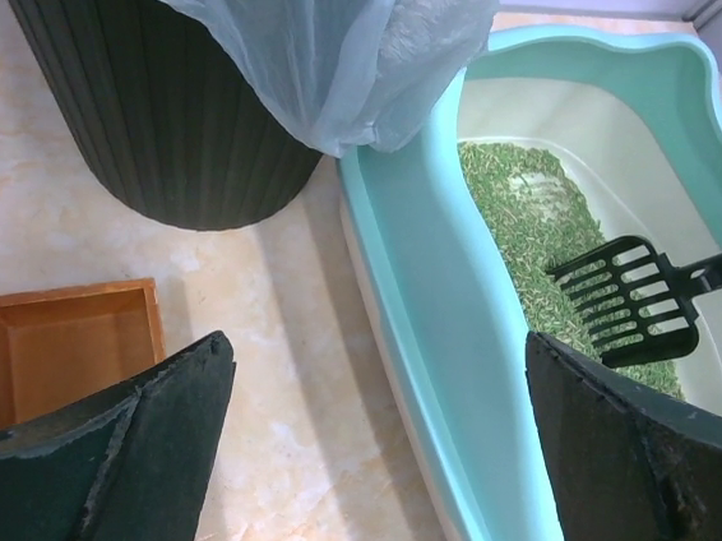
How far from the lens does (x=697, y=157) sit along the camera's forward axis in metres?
0.408

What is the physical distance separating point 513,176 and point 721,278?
21.6 centimetres

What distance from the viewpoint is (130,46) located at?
0.661ft

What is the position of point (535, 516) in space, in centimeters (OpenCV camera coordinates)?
(8.7, 12.3, 24.2)

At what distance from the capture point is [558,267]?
1.416 ft

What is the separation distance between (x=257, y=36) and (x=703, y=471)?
0.161 m

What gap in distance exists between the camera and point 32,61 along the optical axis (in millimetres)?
386

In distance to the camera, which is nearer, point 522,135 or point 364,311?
point 364,311

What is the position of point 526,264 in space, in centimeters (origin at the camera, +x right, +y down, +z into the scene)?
(14.3, -0.5, 42.6)

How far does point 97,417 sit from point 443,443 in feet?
0.732

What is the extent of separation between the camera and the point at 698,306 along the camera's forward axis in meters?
0.443

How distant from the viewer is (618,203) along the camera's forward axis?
1.623ft

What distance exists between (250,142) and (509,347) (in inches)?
6.72

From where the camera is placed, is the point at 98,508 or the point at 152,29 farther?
the point at 152,29

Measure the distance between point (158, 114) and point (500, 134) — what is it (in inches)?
13.52

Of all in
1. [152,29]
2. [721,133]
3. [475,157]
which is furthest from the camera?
[475,157]

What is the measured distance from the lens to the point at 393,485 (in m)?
0.353

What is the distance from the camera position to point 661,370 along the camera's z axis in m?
0.451

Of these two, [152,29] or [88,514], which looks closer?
[88,514]

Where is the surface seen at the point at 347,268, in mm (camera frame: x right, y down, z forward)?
(-11, -1, 404)

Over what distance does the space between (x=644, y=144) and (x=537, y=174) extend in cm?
9.9

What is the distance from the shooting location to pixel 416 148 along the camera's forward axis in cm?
27.8

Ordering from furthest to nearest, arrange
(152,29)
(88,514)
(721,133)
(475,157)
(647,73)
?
1. (475,157)
2. (647,73)
3. (721,133)
4. (152,29)
5. (88,514)
